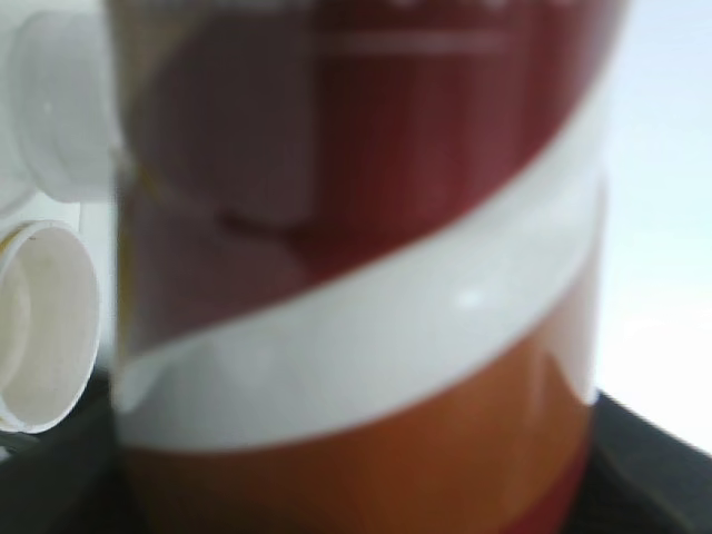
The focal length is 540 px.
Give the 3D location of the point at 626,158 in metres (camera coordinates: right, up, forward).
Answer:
(0.162, 0.053, 0.332)

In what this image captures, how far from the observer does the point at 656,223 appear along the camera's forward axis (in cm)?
34.2

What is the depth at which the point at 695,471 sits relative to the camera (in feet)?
0.218

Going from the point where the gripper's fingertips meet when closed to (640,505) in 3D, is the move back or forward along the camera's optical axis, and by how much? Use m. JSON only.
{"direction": "back", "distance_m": 0.063}

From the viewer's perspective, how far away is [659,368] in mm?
362

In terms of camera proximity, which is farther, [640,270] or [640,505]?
[640,270]

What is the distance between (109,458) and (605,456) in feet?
0.207

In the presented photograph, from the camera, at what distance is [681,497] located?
60mm

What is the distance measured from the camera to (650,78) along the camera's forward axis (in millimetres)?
324

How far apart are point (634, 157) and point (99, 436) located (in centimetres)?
33.6

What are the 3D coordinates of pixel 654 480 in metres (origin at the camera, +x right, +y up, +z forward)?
(0.035, -0.027, 0.064)

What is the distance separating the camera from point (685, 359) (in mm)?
360

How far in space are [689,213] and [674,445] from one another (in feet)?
1.048

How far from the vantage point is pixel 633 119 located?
1.074ft

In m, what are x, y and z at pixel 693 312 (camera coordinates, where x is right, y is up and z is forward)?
(0.215, -0.042, 0.353)

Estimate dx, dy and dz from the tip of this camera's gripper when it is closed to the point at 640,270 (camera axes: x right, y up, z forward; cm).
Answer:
(17.9, 1.0, 22.7)

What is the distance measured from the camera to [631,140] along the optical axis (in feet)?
1.082

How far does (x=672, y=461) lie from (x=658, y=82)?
1.036 feet

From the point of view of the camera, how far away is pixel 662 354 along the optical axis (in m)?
0.359

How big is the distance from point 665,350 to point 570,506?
34.0cm

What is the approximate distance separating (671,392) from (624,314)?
0.211 feet
